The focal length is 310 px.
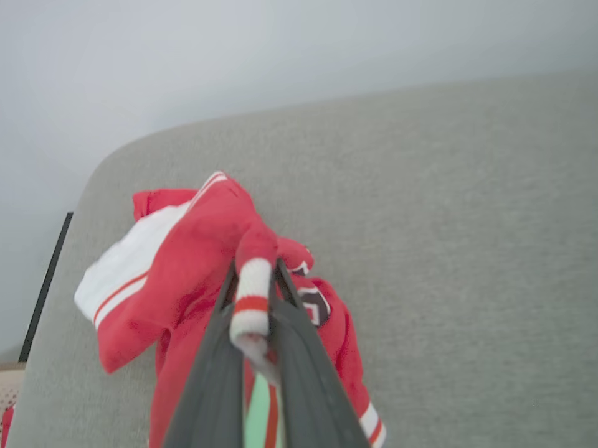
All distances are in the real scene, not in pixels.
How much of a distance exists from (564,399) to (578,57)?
417 mm

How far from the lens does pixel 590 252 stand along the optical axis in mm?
218

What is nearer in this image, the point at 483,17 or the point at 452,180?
the point at 452,180

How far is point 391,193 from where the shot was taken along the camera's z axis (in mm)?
261

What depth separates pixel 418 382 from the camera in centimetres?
19.1

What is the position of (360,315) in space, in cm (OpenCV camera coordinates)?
(4.0, 6.1, 21.4)

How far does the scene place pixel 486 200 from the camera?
24.7cm

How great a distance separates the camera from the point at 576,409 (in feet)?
0.58

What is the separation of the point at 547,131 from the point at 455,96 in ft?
0.27

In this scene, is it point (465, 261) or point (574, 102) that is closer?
point (465, 261)

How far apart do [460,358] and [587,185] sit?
166 millimetres

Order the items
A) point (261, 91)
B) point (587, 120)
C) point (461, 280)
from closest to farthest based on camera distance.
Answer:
point (461, 280), point (587, 120), point (261, 91)

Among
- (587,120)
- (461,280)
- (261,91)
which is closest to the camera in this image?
(461,280)

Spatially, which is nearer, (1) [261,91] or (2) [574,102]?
(2) [574,102]

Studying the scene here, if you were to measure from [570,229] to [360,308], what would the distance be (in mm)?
154

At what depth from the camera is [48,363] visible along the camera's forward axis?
22.0 centimetres

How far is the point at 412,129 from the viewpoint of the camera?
0.980 ft

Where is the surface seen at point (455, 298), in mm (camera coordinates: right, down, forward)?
(100, 48, 212)

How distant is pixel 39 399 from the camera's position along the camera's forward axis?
0.21m

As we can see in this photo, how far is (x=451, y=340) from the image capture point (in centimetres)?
20.0

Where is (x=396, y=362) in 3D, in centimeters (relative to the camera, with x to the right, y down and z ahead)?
(5.9, 8.5, 19.8)

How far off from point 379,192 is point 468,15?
10.06 inches

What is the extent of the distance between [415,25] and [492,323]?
0.33 m
